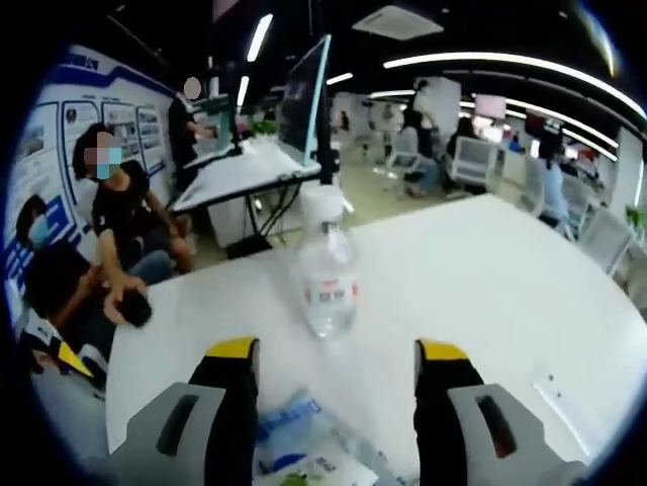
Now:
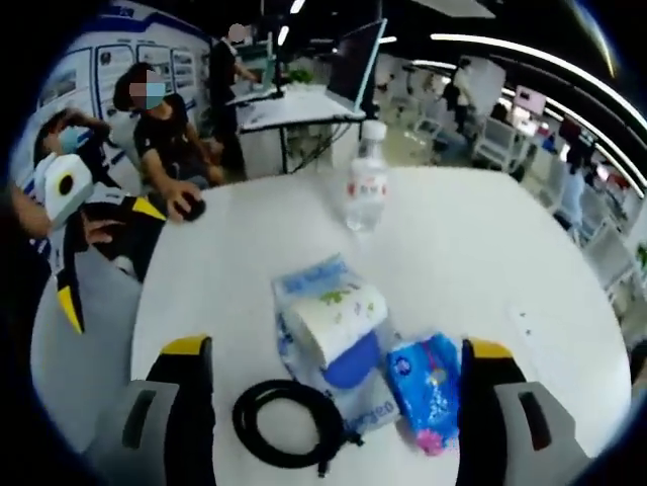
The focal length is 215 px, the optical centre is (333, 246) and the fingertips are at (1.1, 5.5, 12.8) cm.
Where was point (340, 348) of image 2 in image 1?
out of view
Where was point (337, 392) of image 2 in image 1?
out of view
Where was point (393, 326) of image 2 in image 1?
[392, 471]
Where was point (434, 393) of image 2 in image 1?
out of view
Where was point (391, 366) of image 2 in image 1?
out of view
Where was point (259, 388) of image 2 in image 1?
out of view
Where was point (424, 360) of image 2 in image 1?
out of view
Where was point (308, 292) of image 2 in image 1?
[272, 446]
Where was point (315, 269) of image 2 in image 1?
[277, 414]
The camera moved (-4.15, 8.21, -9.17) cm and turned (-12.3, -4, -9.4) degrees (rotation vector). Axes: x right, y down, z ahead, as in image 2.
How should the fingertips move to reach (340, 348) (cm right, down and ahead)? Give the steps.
Match in image 1: out of view, so can't triangulate
Depth ≈ 16.5 cm
Right of the camera ≈ 0.5 cm
Down from the camera ≈ 8.5 cm
From the fingertips = (right, down, depth) - fingertips = (0.5, 8.5, 16.5) - (1.1, 5.5, 12.8) = (-0.6, 3.0, 3.7) cm
Would the fingertips close on that exact spot? no
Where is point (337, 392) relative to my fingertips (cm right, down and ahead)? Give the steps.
Match in image 1: out of view, so can't triangulate
Depth ≈ 18.5 cm
Right of the camera ≈ 0.4 cm
Down from the camera ≈ 15.1 cm
From the fingertips = (right, down, depth) - fingertips = (0.4, 15.1, 18.5) - (1.1, 5.5, 12.8) = (-0.7, 9.6, 5.7) cm
Would the fingertips close on that exact spot? no
